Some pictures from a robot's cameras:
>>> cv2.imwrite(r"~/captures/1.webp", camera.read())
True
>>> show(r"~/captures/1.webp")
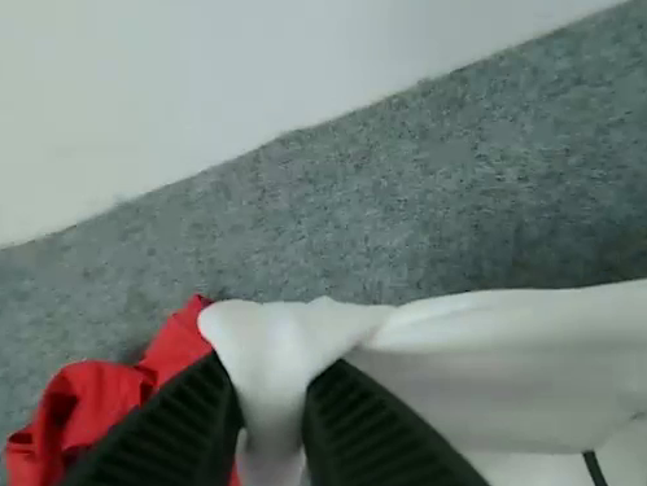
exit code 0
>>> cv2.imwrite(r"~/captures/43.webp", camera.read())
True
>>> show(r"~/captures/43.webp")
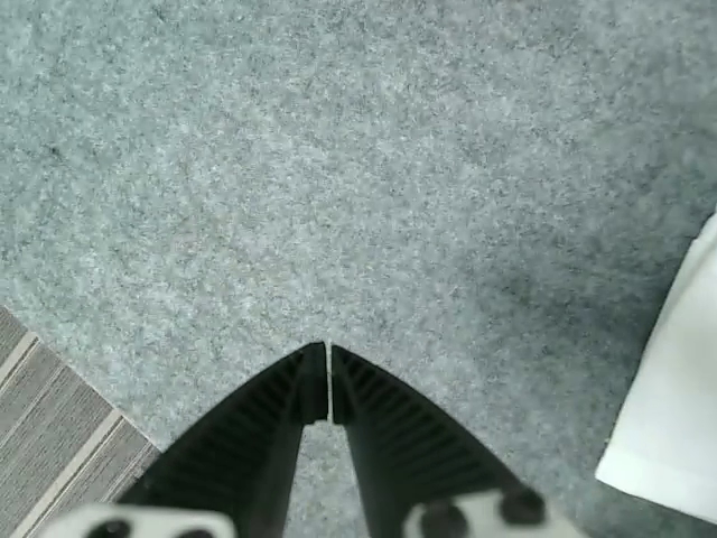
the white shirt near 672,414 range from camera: 21.2 centimeters
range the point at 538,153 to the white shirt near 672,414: 12.2 centimeters
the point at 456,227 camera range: 21.9 centimeters
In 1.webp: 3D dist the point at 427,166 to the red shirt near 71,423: 27.4 centimeters
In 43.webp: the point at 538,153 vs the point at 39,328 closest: the point at 538,153
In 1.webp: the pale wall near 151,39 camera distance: 37.6 centimeters
